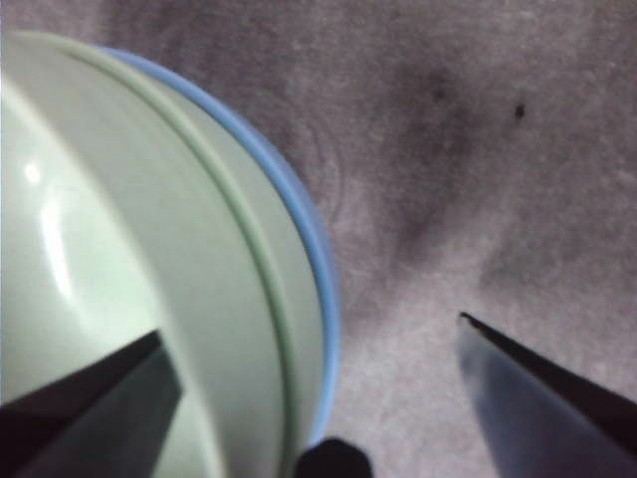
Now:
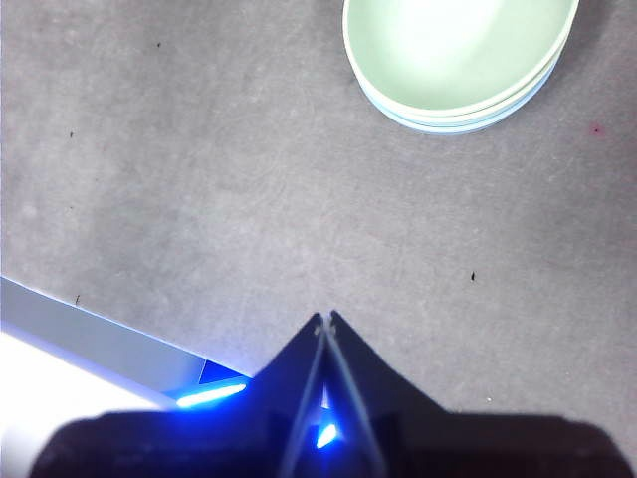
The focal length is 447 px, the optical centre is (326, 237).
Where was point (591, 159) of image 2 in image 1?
out of view
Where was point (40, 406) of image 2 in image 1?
out of view
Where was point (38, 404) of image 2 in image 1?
out of view
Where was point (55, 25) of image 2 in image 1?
out of view
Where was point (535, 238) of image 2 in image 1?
out of view
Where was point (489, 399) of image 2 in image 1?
out of view
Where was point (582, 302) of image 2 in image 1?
out of view
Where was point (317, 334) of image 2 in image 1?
on the gripper
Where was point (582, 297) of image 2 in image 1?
out of view
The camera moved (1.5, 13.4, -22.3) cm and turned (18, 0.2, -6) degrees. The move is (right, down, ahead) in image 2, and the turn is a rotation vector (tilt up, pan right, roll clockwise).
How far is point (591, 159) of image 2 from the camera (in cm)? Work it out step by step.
Same point in image 1: out of view, so can't triangulate
Estimated depth: about 31.5 cm
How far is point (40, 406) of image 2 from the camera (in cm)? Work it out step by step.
Same point in image 1: out of view, so can't triangulate
Estimated depth: about 42.2 cm
